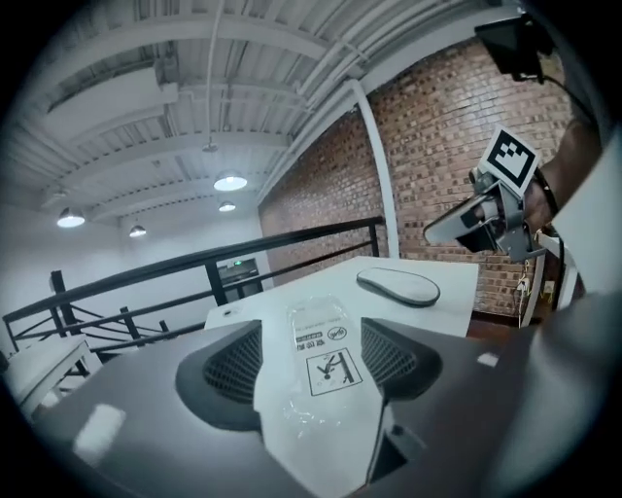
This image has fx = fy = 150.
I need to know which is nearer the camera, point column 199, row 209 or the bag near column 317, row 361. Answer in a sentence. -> Between the bag near column 317, row 361 and point column 199, row 209, the nearer to the camera turns out to be the bag near column 317, row 361.
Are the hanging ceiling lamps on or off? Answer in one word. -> On
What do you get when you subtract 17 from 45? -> It gives 28.
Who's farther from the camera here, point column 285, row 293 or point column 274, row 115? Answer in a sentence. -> From the camera's viewpoint, the farther of point column 285, row 293 and point column 274, row 115 is point column 274, row 115.
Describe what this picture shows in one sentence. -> A fisheye view from a gripper shows a clear plastic-wrapped item with printed warnings, a white table, a black railing, a brick wall and a person's arm with another gripper.
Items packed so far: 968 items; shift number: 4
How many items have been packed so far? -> 968 items have been packed so far.
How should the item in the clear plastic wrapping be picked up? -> Grip it gently but firmly, without tearing the plastic.
